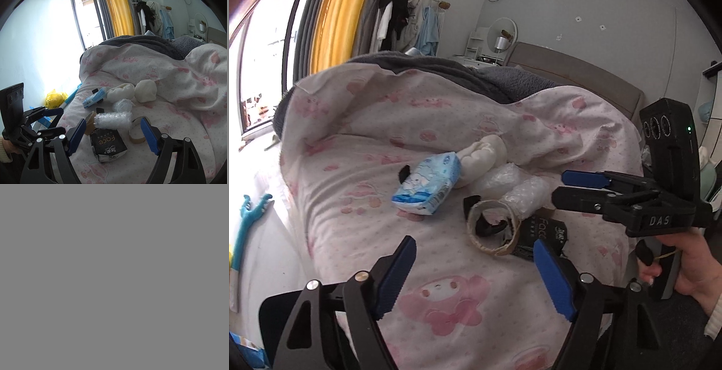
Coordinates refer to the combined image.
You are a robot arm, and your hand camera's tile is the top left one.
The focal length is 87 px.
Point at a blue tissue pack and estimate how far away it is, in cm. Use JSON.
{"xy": [94, 99], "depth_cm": 21.1}
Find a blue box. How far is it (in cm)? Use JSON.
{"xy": [45, 121], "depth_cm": 61.0}
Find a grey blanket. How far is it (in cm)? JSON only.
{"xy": [142, 41], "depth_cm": 32.7}
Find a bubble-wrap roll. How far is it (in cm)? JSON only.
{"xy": [113, 120], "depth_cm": 14.1}
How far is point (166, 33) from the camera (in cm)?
123.4
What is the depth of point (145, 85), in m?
0.212
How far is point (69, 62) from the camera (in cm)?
152.8
